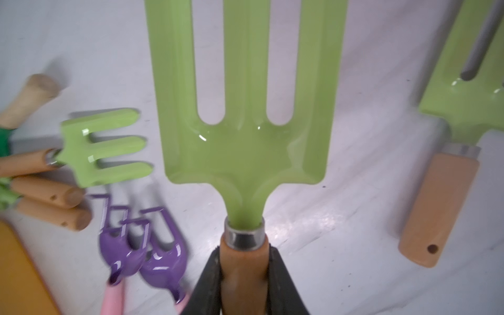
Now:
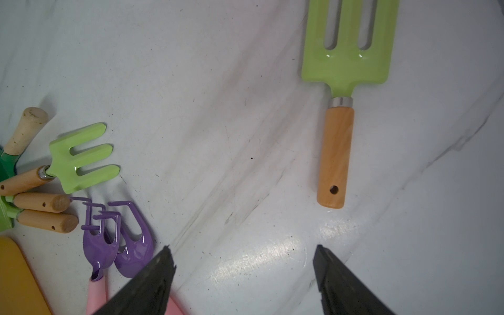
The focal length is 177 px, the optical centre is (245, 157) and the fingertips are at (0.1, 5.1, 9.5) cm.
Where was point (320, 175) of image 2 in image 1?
[410, 224]
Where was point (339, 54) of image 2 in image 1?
[477, 87]
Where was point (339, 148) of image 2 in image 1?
[451, 207]
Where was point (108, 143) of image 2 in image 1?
[140, 135]
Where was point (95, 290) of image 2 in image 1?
[112, 294]
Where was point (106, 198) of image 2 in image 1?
[131, 197]
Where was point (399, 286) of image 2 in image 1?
out of view
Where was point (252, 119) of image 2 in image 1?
[335, 143]
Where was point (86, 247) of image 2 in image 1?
[104, 249]
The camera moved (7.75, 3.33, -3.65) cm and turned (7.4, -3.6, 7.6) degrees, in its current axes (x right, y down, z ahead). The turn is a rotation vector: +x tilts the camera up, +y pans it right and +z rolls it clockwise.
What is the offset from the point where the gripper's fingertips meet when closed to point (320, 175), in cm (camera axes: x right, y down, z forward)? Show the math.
Match in image 1: (410, 224)
Lens distortion: small
Without the rotation = (410, 224) rotated by (-7.4, 3.6, -7.6) degrees = (452, 231)
Disparity in x = 452 - 320 = 132 px
Pixels from centre = 452 - 245 = 207 px
Depth = (focal length × move right - pixels from centre × move ahead) / disparity = (177 × 7.75 - 207 × (-3.65)) / 132 = (1371.75 - (-755.55)) / 132 = 2127.3 / 132 = 16.1 cm
Right of the camera ≈ 6.9 cm
Down from the camera ≈ 1.5 cm
Offset = (right, down, depth) - fingertips = (6.9, 1.5, 16.1) - (0.1, 5.1, 9.5) = (6.8, -3.6, 6.6) cm
Between the fingers? no
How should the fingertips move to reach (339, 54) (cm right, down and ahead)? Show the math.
Match in image 1: (477, 87)
Lens distortion: small
Without the rotation = (477, 87) rotated by (-7.4, 3.6, -7.6) degrees = (485, 76)
Disparity in x = 485 - 339 = 146 px
Pixels from centre = 485 - 245 = 240 px
Depth = (focal length × move right - pixels from centre × move ahead) / disparity = (177 × 7.75 - 240 × (-3.65)) / 146 = (1371.75 - (-876)) / 146 = 2247.75 / 146 = 15.4 cm
Right of the camera ≈ 8.2 cm
Down from the camera ≈ -8.4 cm
Offset = (right, down, depth) - fingertips = (8.2, -8.4, 15.4) - (0.1, 5.1, 9.5) = (8.1, -13.5, 5.9) cm
Between the fingers? no
